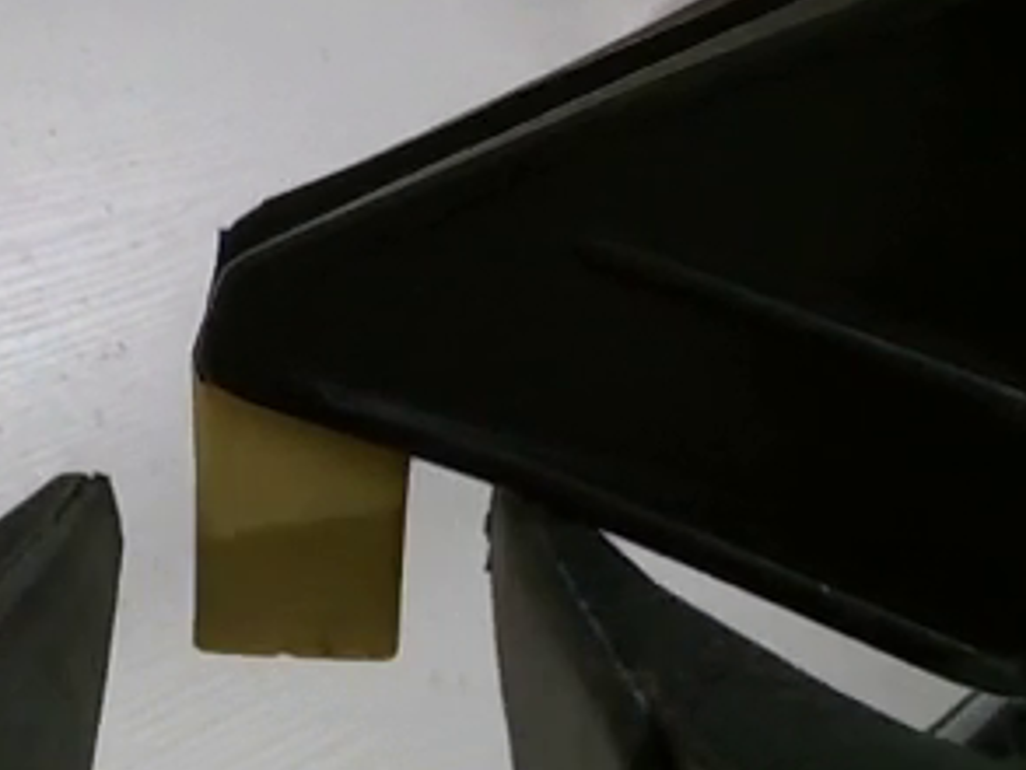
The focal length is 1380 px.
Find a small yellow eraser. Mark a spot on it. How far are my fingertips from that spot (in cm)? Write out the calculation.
Where the fingertips would meet: pixel (302, 502), depth ≈ 14.9 cm
Small yellow eraser: pixel (302, 505), depth ≈ 13.3 cm
Forward = object depth - fingertip depth = 13.3 - 14.9 = -1.6 cm
Right of the fingertips ≈ 0.1 cm
Down from the fingertips ≈ -0.1 cm
Straight-line distance = sqrt(forward^2 + right^2 + down^2) = sqrt((-1.6)^2 + 0.1^2 + (-0.1)^2) = 1.6 cm
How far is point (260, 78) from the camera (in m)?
0.520
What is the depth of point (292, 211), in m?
0.142
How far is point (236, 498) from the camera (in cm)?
13.3
